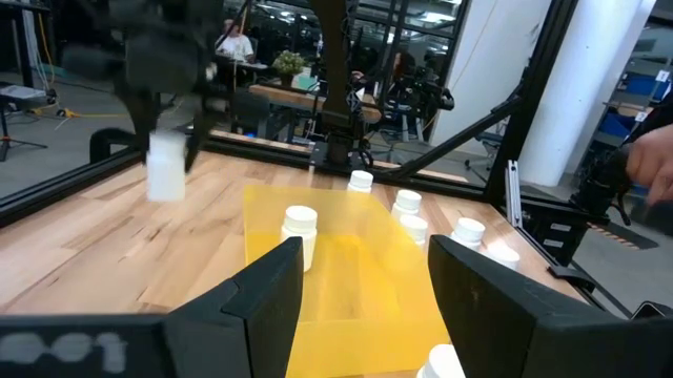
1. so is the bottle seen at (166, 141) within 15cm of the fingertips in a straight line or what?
No
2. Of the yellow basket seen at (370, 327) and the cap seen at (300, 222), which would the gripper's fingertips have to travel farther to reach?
The cap
